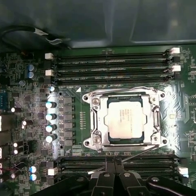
Which has the lower depth value, point x=31, y=82 or point x=57, y=34?

point x=57, y=34

Quick check: how far is the cpu cover at x=97, y=122 from point x=146, y=175?

86 millimeters

The cpu cover at x=97, y=122 is less than 100 millimeters from camera, true?

no

I need the actual distance from point x=57, y=34 to point x=35, y=188, not the on-screen one.

186 millimeters

distance camera point x=125, y=160

189 millimeters

